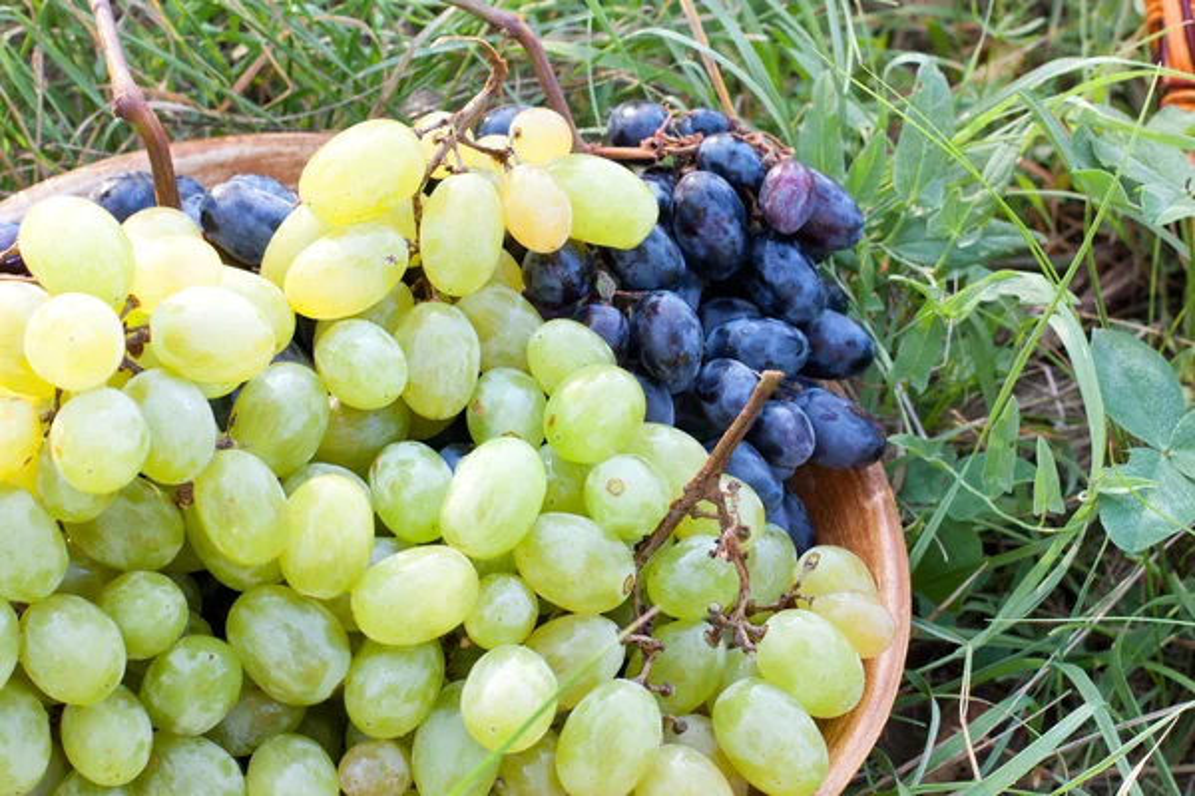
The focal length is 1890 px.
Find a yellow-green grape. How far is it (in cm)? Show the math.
Location: (363, 172)
Opposite edges: (303, 201), (419, 144)
Span in pixels = √((419 − 303)² + (201 − 144)²) = 129 px
Physical span ≈ 2.5 cm
Depth = focal length × physical span ÷ span in pixels = 1890 × 2.5 ÷ 129 = 36.6 cm
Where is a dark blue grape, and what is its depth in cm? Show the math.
Location: (710, 225)
Opposite edges: (696, 172), (723, 277)
Span in pixels = √((723 − 696)² + (277 − 172)²) = 108 px
Physical span ≈ 2.3 cm
Depth = focal length × physical span ÷ span in pixels = 1890 × 2.3 ÷ 108 = 40.2 cm
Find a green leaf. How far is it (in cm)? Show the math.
Location: (1138, 387)
Opposite edges: (1100, 329), (1168, 440)
Span in pixels = √((1168 − 1100)² + (440 − 329)²) = 130 px
Physical span ≈ 3.0 cm
Depth = focal length × physical span ÷ span in pixels = 1890 × 3.0 ÷ 130 = 43.6 cm
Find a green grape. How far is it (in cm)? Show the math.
Location: (492, 498)
Opposite edges: (463, 552), (524, 442)
Span in pixels = √((524 − 463)² + (552 − 442)²) = 126 px
Physical span ≈ 2.3 cm
Depth = focal length × physical span ÷ span in pixels = 1890 × 2.3 ÷ 126 = 34.5 cm
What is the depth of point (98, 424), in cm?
32.6
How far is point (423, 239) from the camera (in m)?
0.38
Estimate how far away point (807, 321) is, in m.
0.41
